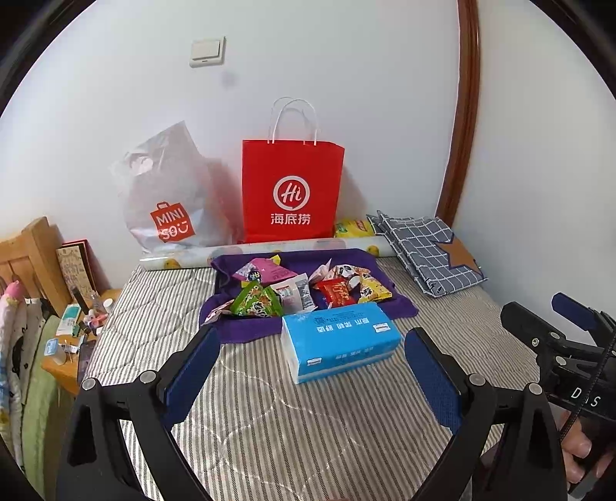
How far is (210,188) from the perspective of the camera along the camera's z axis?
1.572ft

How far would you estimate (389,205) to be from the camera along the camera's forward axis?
0.74 m

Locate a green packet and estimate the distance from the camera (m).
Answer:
[256,300], 0.338 m

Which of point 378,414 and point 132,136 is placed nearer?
point 378,414

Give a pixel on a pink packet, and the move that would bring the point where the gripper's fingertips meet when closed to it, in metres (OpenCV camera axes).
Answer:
[265, 269], offset (-0.085, -0.021, 0.298)

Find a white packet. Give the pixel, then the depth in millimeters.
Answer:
(296, 293), 405 millimeters

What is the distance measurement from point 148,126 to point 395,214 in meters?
0.81

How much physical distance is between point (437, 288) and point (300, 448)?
42.3 cm

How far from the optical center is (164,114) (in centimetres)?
42.6

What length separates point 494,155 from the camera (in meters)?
0.52

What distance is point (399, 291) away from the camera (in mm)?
503

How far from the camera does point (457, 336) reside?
0.39 meters

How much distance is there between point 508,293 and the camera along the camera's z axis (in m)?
0.53

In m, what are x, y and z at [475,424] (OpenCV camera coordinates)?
(0.046, 0.046, 0.043)

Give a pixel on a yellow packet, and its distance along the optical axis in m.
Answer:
(371, 289), 0.406 m

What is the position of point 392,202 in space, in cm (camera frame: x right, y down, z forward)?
(26.4, -19.9, 73.9)

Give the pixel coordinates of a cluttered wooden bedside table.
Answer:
(73,339)

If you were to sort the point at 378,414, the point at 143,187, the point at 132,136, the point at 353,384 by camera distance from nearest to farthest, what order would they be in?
the point at 378,414
the point at 353,384
the point at 143,187
the point at 132,136

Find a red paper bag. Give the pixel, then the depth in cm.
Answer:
(292, 192), 53.4 cm

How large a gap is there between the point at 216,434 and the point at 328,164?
54.2cm

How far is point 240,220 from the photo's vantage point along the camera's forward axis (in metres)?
0.65

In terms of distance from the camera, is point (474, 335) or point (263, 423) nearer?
point (263, 423)

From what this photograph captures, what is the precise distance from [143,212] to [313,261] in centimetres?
41.8
